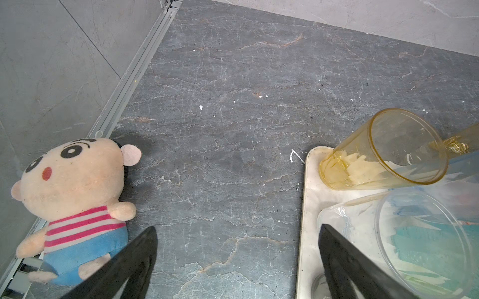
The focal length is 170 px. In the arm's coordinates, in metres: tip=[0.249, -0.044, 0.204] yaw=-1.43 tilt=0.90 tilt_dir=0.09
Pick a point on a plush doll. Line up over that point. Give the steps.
Plush doll: at (68, 188)
Going straight down, the gripper lands at: (231, 229)
Error right in the image ≈ -0.196 m
Error up in the image ≈ 0.044 m
Image right, in the arm's axes = (cos(yaw), sin(yaw)) = (cos(-1.43), sin(-1.43)) = (0.140, -0.990)
Image up, in the arm's axes = (-sin(yaw), cos(yaw)) = (0.990, 0.140)
Move = error right × image right + error up × image up = -0.196 × (0.140, -0.990) + 0.044 × (0.990, 0.140) = (0.016, 0.200) m
Goal = tip + move = (0.249, -0.044) + (0.016, 0.200) = (0.265, 0.156) m
Length of the move = √(0.016² + 0.200²) = 0.201 m
Already lined up (within 0.02 m)? 0.201 ≥ 0.02, so no
